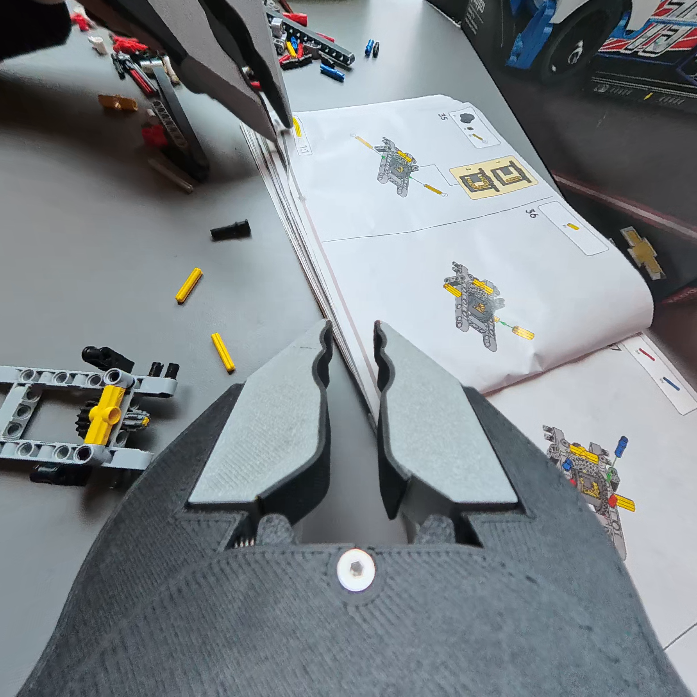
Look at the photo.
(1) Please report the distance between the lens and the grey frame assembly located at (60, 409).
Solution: 15.3 cm.
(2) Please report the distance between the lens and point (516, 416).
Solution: 16.8 cm.
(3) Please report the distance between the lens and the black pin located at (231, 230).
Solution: 20.4 cm.
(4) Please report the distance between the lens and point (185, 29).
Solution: 17.5 cm.
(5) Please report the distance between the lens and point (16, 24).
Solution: 20.9 cm.
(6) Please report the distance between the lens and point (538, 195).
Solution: 24.5 cm.
